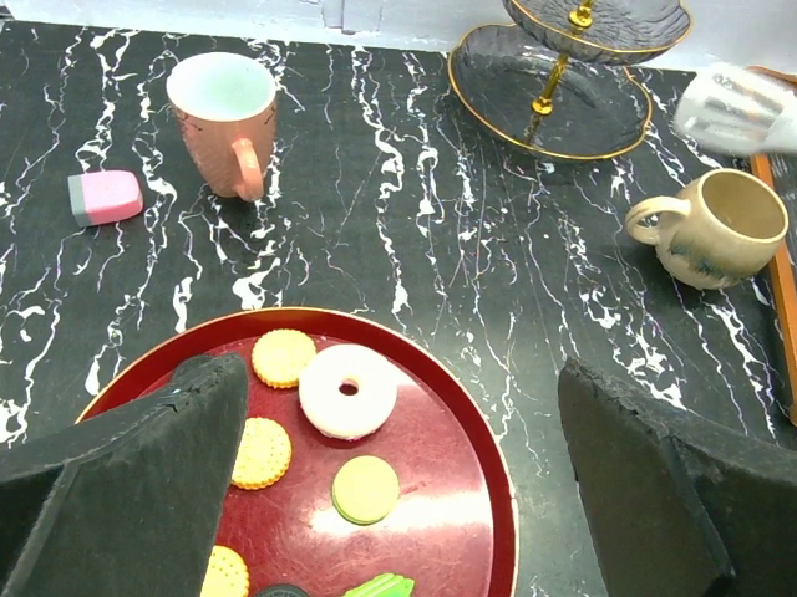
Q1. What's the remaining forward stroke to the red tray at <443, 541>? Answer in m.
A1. 0.027 m.

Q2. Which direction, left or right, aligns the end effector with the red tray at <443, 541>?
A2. Right.

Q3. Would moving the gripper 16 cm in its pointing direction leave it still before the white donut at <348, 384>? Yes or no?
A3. No.

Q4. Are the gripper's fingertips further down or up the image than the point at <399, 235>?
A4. Down.

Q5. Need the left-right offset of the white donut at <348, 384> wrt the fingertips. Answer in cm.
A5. Left 4.3 cm.

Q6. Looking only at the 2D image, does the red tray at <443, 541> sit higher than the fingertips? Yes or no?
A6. No.

